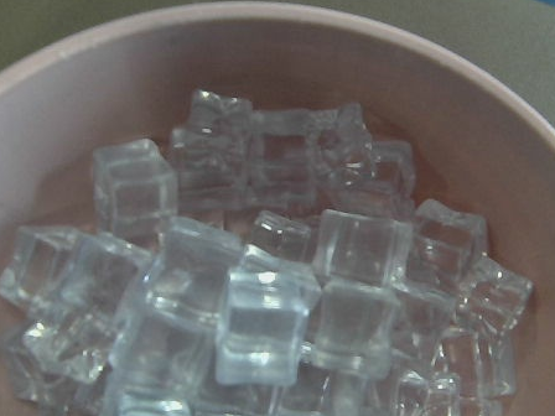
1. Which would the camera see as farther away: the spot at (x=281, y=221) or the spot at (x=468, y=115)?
The farther one is the spot at (x=281, y=221).
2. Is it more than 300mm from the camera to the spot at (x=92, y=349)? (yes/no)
no
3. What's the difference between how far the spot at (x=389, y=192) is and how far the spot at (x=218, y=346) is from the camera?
Close to 34mm.
